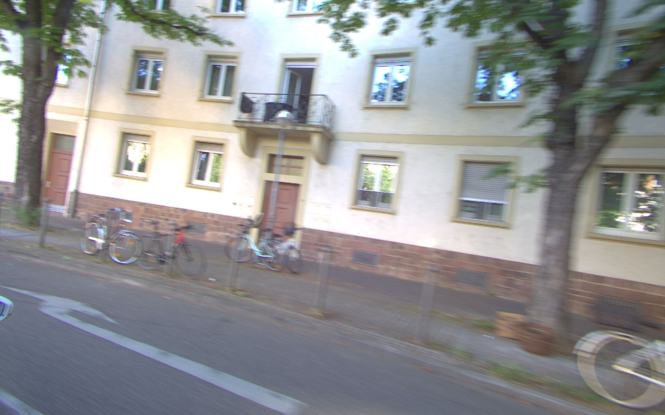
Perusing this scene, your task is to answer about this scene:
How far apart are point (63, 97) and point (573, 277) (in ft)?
55.5

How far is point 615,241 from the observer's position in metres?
7.55

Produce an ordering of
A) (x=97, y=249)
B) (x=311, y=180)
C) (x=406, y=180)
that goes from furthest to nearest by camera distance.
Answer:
(x=311, y=180), (x=406, y=180), (x=97, y=249)

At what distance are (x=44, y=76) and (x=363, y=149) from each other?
8.88 metres

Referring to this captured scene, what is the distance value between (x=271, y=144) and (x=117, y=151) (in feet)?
20.2

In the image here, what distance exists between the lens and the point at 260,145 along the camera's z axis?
1171 centimetres

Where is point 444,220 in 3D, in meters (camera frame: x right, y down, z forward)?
(3.04, 0.11, 9.39)

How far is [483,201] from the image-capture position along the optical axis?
29.9ft

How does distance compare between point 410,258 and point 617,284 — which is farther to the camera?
point 410,258

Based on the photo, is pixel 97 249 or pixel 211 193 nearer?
pixel 97 249

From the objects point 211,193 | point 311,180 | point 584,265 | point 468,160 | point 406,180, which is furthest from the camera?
point 211,193

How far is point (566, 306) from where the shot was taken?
16.9 feet

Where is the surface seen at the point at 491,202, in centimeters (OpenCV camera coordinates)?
(416, -36, 905)

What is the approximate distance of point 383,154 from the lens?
10215 mm

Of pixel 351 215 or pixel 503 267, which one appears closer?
pixel 503 267

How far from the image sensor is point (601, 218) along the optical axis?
8.17 m

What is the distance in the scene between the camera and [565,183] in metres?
5.20

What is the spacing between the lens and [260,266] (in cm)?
852

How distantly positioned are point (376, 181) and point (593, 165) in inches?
240

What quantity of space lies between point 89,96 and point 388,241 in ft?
40.1

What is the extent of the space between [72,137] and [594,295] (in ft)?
59.5

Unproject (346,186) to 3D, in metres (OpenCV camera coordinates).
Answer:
(0.39, -0.90, 10.65)

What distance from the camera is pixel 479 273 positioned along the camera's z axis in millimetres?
8891
